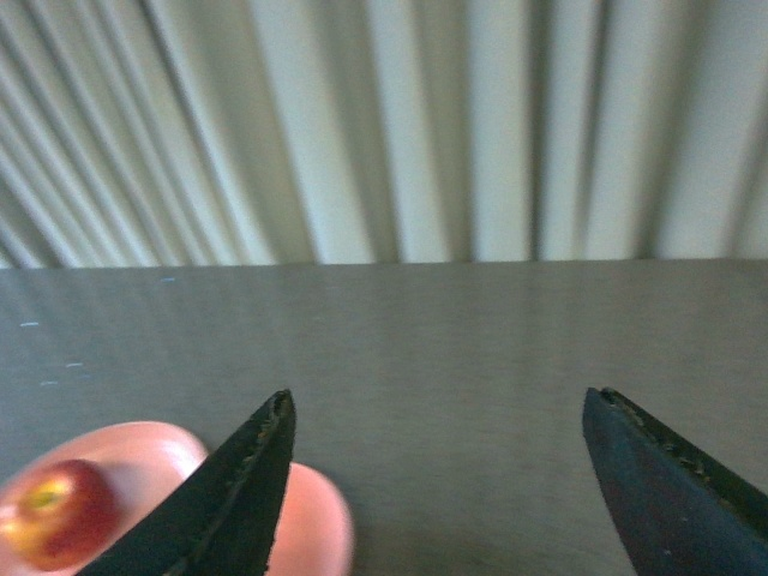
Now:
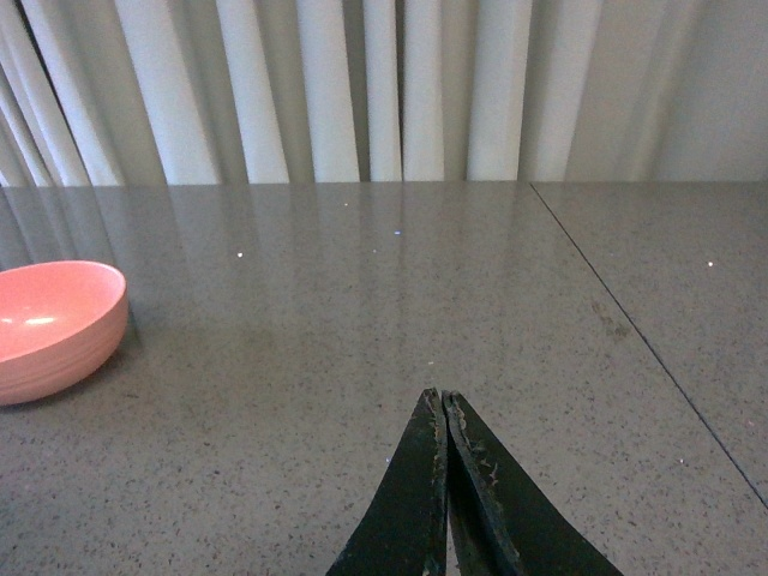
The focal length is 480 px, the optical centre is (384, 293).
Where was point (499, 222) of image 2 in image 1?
[724, 342]
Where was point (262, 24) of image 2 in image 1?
[428, 102]
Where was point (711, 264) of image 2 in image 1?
out of view
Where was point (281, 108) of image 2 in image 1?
[444, 186]
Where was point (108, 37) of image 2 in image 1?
[265, 126]
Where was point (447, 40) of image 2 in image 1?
[653, 103]
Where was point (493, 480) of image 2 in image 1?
on the gripper
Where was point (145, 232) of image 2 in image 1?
[315, 347]
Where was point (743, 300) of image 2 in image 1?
out of view
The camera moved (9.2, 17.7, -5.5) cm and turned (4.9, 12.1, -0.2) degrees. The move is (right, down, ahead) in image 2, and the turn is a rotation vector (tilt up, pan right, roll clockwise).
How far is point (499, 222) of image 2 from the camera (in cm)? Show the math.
Same point in image 1: (724, 342)
Lens distortion: small
With the camera's turn undone = (724, 342) rotated by (-4.9, -12.1, 0.2) degrees = (592, 377)
Shift in y = 377 - 222 = 155 px
Pixels from centre = 377 - 293 = 84 px
Depth = (focal length × move down - pixels from centre × move ahead) / shift = (480 × 17.7 - 84 × (-5.5)) / 155 = (8496 - (-462)) / 155 = 8958 / 155 = 57.8 cm
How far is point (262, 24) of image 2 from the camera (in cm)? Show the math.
Same point in image 1: (428, 102)
Lens distortion: small
With the camera's turn undone = (428, 102) rotated by (-4.9, -12.1, 0.2) degrees = (327, 148)
Shift in y = 148 - 24 = 124 px
Pixels from centre = 148 - 293 = -145 px
Depth = (focal length × move down - pixels from centre × move ahead) / shift = (480 × 17.7 - (-145) × (-5.5)) / 124 = (8496 - 797.5) / 124 = 7698.5 / 124 = 62.1 cm
